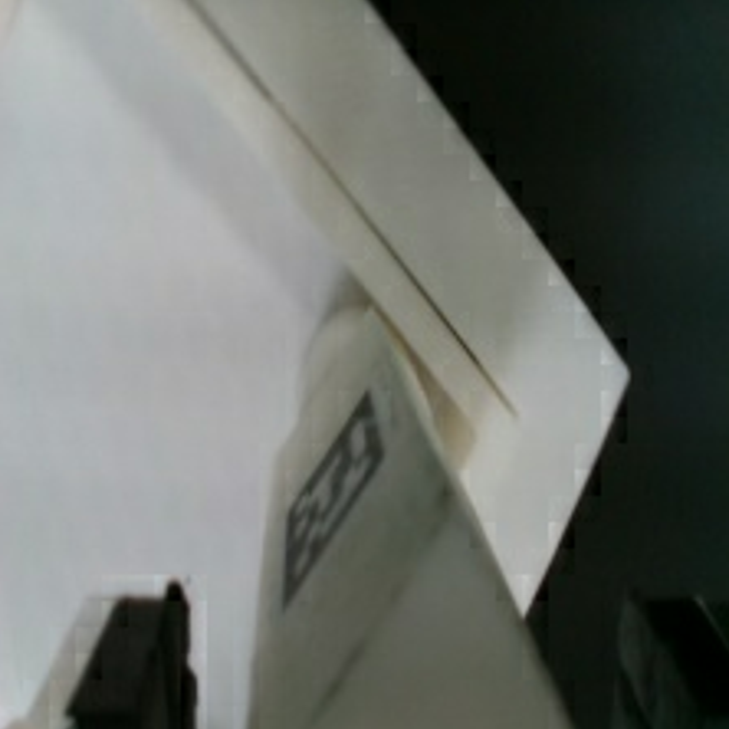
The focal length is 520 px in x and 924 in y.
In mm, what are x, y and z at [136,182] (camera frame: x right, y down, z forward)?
(-56, -25, 128)

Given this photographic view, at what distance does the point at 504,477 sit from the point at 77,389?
107 millimetres

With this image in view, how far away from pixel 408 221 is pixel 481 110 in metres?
0.039

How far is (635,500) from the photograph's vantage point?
0.158 m

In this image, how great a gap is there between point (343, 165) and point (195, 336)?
2.04 inches

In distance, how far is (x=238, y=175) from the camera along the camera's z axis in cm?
13.0

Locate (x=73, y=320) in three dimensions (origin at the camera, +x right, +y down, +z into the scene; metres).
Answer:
(-0.073, -0.006, 0.131)

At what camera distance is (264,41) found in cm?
10.2

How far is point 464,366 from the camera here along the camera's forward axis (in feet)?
0.382

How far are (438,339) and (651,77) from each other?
77mm

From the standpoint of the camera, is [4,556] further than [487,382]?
Yes

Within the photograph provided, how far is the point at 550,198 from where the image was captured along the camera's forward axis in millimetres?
141

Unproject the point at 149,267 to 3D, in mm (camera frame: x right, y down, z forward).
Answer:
(-54, -14, 131)

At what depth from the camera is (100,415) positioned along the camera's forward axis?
5.34 inches

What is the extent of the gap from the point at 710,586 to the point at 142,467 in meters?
0.174

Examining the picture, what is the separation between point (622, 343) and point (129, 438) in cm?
13.7

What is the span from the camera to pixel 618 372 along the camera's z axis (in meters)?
0.122

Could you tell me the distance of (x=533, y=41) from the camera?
5.29 inches

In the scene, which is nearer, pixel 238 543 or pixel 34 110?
pixel 34 110

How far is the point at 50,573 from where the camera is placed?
141mm

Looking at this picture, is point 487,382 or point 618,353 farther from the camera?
point 618,353
